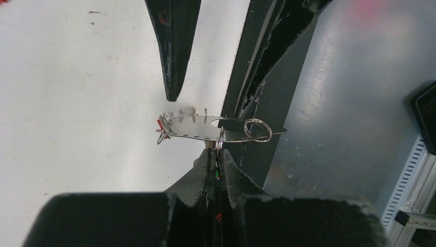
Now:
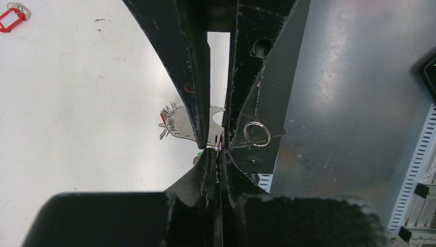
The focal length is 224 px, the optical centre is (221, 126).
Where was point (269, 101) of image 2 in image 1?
[265, 117]
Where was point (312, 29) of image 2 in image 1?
[315, 50]
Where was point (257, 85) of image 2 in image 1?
[256, 100]
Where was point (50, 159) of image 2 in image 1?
[19, 159]
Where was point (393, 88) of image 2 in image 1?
[386, 116]
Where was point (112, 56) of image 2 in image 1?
[104, 53]
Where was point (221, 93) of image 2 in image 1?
[217, 105]
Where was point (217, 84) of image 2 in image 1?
[214, 95]
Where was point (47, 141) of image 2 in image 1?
[18, 139]
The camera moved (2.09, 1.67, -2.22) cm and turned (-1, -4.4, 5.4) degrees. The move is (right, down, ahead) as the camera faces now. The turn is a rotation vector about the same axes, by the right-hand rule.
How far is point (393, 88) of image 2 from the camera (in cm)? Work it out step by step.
Same point in image 1: (386, 116)
Lens distortion: small
Without the rotation = (386, 116) rotated by (1, 4.4, -5.4) degrees = (412, 94)
Disparity in x = 412 - 393 = 19 px
Pixels from centre = 412 - 221 = 191 px
Depth = (focal length * move right - pixels from centre * move ahead) / disparity = (224 * 2.09 - 191 * (-2.22)) / 19 = (468.16 - (-424.02)) / 19 = 892.18 / 19 = 47.0 cm
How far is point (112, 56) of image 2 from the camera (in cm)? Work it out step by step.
Same point in image 1: (104, 53)
Lens distortion: small
Without the rotation = (104, 53) rotated by (1, 4.4, -5.4) degrees = (118, 62)
Disparity in x = 118 - 112 = 6 px, too small to triangulate
Estimated depth ~ 38.8 cm
